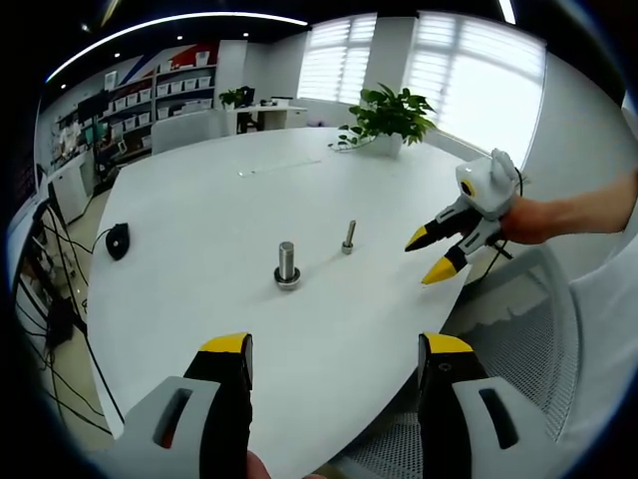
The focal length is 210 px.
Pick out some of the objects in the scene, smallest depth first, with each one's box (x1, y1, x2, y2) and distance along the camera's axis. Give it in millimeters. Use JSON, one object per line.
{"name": "metal bolt", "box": [342, 220, 356, 254], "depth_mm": 351}
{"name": "white desk", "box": [88, 129, 467, 479], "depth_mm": 360}
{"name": "green potted plant", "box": [329, 84, 436, 158], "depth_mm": 817}
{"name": "green potted plant", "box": [219, 89, 241, 110], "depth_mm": 2027}
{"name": "white desk", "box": [227, 106, 307, 135], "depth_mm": 2519}

